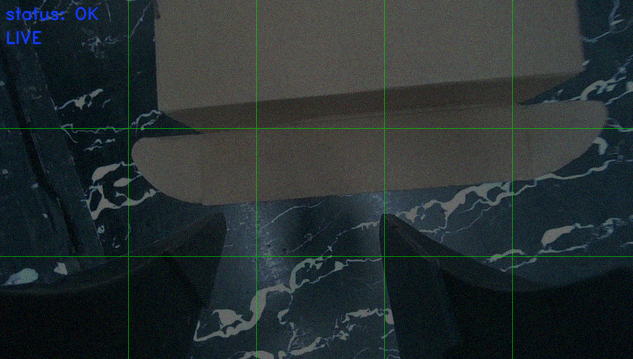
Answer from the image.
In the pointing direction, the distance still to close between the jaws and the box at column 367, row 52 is 0.104 m.
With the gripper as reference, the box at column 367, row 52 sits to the right.
